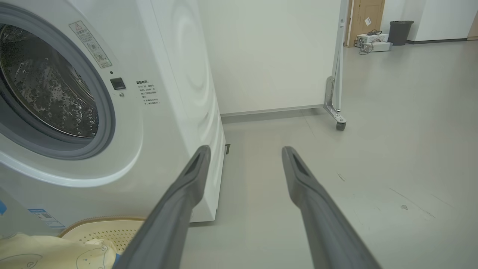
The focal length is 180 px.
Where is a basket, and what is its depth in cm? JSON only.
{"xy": [117, 229], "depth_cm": 49.7}
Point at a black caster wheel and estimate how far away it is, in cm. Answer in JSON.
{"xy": [341, 125], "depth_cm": 92.9}
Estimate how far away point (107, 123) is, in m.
0.390
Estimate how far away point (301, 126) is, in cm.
103.4
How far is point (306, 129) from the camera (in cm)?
100.1
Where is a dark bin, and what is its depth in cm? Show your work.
Position in the image: (400, 26)
Edges: (399, 45), (401, 21)
Size in the image = sqrt((401 - 399)**2 + (45 - 21)**2) = 24 px
Real size ~ 28.0 cm
Depth = focal length * real size / size in the image = 180 * 28.0 / 24 = 210.0 cm
